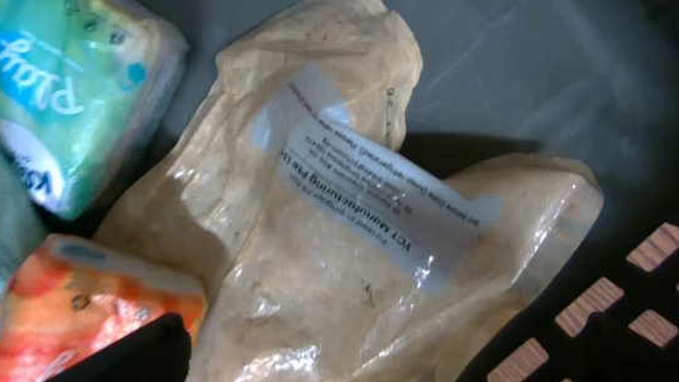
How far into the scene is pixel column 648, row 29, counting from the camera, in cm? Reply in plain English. From the lens, pixel column 648, row 29 is about 14.0 cm away.
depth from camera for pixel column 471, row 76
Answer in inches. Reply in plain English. The estimated depth of pixel column 471, row 76 from the camera is 6.1 in.
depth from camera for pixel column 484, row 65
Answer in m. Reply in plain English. The distance from the camera to pixel column 484, row 65 is 0.154 m.
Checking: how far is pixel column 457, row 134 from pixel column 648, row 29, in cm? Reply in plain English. Going straight from pixel column 457, row 134 to pixel column 648, row 29 covers 7.8 cm.
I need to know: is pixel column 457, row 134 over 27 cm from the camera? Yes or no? No.
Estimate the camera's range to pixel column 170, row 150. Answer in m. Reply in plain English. From the viewpoint of this photo, pixel column 170, row 150 is 0.151 m away.
